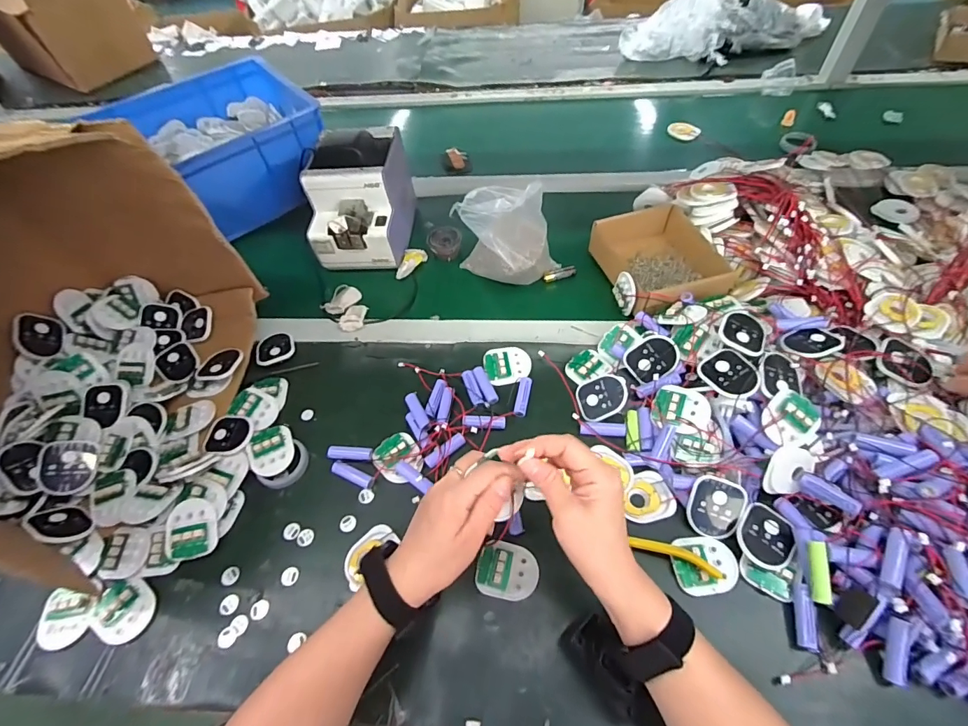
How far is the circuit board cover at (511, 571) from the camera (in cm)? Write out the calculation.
Edge pixels: (475, 572), (539, 572)
True size ≈ 6.3 cm
Apparent size = 539 − 475 = 64 px
Focal length ≈ 440 px
Depth = focal length × true size / apparent size = 440 × 6.3 / 64 = 43.3 cm
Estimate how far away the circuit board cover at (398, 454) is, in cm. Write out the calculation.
Edge pixels: (380, 474), (415, 441)
True size ≈ 5.5 cm
Apparent size = √((415 − 380)² + (474 − 441)²) = 48 px
Depth = focal length × true size / apparent size = 440 × 5.5 / 48 = 50.4 cm
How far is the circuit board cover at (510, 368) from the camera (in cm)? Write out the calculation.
Edge pixels: (483, 365), (531, 365)
True size ≈ 6.2 cm
Apparent size = 531 − 483 = 48 px
Depth = focal length × true size / apparent size = 440 × 6.2 / 48 = 56.8 cm
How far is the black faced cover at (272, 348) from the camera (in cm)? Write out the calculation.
Edge pixels: (255, 350), (295, 350)
True size ≈ 5.6 cm
Apparent size = 295 − 255 = 40 px
Depth = focal length × true size / apparent size = 440 × 5.6 / 40 = 61.6 cm
